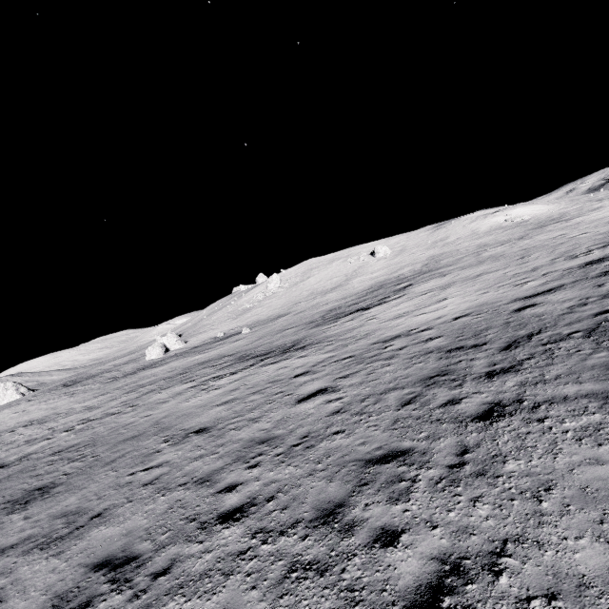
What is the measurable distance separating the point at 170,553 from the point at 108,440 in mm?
11352

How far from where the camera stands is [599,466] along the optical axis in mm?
4508

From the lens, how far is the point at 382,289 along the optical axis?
114 feet

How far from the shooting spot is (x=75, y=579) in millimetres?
5914

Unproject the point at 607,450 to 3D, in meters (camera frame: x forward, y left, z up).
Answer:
(4.73, -4.71, -2.27)

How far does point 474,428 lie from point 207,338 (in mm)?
45671

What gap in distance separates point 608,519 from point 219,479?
24.3 ft

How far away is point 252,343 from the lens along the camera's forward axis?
2894cm

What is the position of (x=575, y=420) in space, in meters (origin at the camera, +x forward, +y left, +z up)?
(5.61, -4.99, -2.13)

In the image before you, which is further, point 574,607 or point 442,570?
point 442,570

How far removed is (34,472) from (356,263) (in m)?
55.2

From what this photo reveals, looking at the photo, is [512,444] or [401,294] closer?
[512,444]

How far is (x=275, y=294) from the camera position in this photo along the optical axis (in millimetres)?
62000

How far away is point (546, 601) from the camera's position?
318 centimetres

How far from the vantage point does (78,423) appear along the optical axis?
20.4 meters

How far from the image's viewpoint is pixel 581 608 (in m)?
3.04

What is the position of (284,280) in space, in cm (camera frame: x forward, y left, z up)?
(6988, 469, 557)

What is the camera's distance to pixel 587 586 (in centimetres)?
319

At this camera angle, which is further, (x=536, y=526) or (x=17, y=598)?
(x=17, y=598)

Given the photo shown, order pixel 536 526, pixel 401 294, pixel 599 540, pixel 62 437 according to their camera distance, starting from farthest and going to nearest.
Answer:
1. pixel 401 294
2. pixel 62 437
3. pixel 536 526
4. pixel 599 540

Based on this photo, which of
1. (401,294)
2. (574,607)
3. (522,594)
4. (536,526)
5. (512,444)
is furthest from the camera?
(401,294)

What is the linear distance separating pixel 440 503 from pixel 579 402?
12.2ft

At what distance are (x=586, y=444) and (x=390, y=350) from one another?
8.55m
